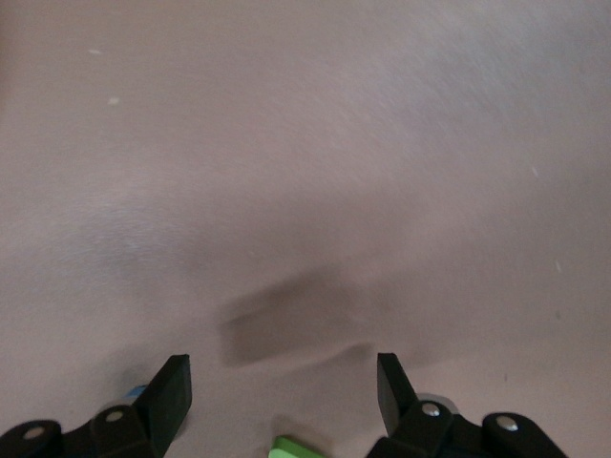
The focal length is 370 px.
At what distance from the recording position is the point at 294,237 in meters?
0.157

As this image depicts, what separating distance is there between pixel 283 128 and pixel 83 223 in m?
0.097

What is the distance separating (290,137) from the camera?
0.493 feet

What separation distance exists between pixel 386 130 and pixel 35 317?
17.8 centimetres

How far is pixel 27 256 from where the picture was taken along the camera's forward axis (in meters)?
0.165

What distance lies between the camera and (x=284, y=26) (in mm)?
143

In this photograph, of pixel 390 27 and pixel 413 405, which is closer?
pixel 413 405

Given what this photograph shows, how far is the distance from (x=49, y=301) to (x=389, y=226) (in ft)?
0.515

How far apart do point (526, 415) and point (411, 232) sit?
101 millimetres

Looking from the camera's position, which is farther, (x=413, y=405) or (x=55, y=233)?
(x=55, y=233)

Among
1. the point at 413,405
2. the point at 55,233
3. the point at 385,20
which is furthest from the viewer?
the point at 55,233

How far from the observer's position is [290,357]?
0.167 m

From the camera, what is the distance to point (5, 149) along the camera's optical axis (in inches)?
6.17

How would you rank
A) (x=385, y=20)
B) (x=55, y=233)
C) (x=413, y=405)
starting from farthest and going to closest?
(x=55, y=233)
(x=385, y=20)
(x=413, y=405)

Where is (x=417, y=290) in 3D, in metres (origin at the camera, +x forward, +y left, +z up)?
(0.159, -0.047, -0.026)

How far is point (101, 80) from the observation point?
150 millimetres

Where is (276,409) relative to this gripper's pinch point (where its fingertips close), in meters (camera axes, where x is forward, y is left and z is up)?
(0.008, 0.004, -0.024)

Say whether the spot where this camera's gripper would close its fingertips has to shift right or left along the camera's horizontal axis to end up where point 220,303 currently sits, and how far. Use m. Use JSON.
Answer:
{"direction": "left", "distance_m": 0.028}

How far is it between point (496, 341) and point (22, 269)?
21.5 centimetres

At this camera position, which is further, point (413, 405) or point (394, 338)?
point (394, 338)

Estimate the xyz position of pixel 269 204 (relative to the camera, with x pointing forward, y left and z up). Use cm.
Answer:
(15.5, 1.6, 1.1)

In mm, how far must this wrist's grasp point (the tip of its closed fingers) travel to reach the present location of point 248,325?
23

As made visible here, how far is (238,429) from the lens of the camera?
0.573 ft

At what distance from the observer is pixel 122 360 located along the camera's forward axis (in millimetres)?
171

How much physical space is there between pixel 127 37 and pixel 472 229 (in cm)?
16.0

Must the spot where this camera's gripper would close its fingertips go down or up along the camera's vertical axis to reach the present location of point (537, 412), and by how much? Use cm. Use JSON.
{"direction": "down", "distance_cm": 2.3}

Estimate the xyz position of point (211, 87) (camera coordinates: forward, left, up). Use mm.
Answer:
(148, 39, 58)
